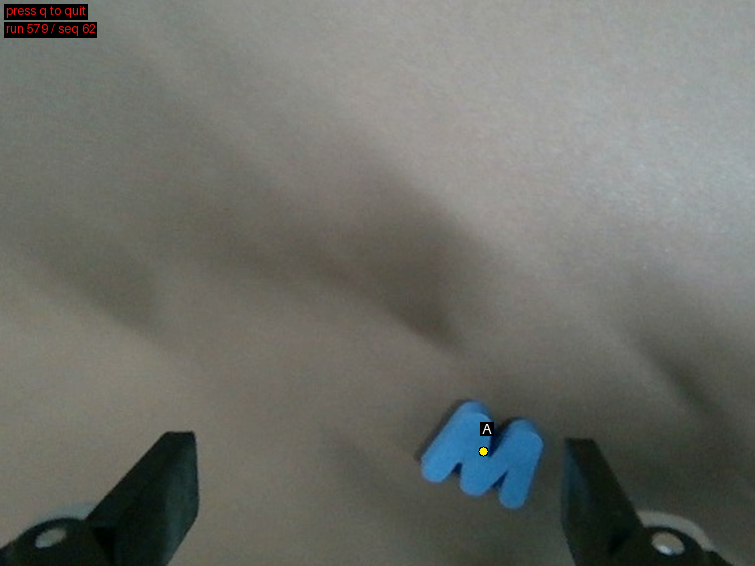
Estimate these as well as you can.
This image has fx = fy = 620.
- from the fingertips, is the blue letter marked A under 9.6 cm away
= Yes
